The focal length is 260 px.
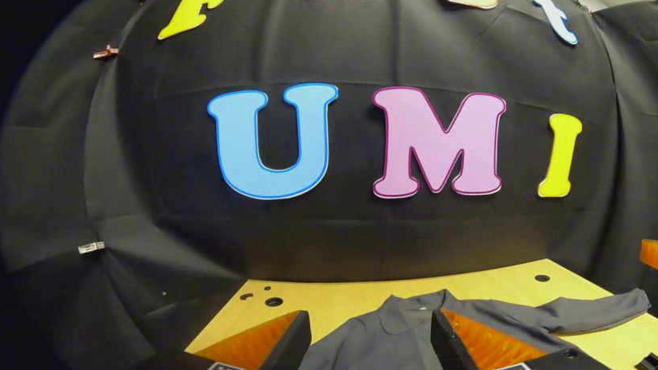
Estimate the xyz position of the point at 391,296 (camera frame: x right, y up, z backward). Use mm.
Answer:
(58, -125, -223)

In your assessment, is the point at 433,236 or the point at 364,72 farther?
the point at 433,236

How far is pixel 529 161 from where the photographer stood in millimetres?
200

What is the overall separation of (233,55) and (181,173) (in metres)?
0.13

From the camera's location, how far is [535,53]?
171 millimetres

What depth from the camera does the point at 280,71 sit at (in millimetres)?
188

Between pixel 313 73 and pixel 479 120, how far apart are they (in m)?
0.15

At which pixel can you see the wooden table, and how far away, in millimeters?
[357, 296], 234 millimeters

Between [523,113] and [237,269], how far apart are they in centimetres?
34.9

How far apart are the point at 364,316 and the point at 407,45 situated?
0.881 feet

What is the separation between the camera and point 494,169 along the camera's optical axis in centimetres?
20.2

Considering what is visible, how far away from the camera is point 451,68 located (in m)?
0.18

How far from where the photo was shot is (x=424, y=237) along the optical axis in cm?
23.0

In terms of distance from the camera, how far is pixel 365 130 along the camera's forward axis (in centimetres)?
20.0

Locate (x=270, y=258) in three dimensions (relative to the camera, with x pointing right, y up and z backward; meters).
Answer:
(-0.061, -0.083, -0.245)

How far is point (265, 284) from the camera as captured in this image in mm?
261
